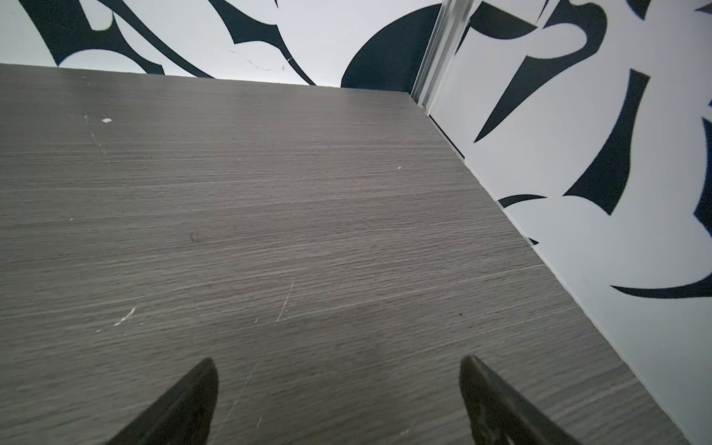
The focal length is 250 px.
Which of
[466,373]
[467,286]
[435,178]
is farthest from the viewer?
[435,178]

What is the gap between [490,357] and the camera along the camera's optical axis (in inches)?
6.78

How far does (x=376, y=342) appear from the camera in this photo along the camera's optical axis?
0.533ft

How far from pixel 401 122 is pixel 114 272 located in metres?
0.36

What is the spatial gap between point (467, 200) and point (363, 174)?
0.395ft

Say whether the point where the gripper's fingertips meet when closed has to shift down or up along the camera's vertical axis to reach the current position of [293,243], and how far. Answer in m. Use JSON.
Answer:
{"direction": "up", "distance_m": 0.034}

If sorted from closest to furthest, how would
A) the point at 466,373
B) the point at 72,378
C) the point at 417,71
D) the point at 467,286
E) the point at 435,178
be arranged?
1. the point at 466,373
2. the point at 72,378
3. the point at 467,286
4. the point at 435,178
5. the point at 417,71

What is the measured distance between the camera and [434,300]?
0.630 feet

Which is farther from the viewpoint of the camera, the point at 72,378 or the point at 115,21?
the point at 115,21

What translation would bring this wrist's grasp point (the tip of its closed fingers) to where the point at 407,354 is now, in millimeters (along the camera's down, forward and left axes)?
(31, 67, -41)

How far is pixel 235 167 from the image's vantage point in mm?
244

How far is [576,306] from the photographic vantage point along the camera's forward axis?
0.706ft

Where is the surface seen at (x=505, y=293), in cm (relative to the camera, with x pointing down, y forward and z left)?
(5.7, 21.1, -13.6)

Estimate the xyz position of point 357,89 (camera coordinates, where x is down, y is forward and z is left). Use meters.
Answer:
(-0.208, 0.421, -0.020)

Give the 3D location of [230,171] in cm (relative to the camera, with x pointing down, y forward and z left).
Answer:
(-4.4, 23.9, 11.0)

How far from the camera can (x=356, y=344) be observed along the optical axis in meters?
0.16

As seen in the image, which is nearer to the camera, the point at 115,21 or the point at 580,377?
the point at 580,377

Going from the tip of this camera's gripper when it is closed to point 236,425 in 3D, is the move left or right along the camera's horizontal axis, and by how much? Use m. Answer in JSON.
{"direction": "left", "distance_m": 0.054}

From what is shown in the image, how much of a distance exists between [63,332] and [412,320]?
207 millimetres

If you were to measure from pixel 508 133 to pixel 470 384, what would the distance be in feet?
1.11

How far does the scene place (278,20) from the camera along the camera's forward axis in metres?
0.35

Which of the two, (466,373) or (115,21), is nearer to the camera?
(466,373)

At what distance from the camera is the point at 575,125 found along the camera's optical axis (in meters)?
0.26

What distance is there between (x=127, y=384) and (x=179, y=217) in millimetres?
107

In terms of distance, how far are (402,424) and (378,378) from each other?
0.02 meters

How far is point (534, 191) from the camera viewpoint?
0.993ft

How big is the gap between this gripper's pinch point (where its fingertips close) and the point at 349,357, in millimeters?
66
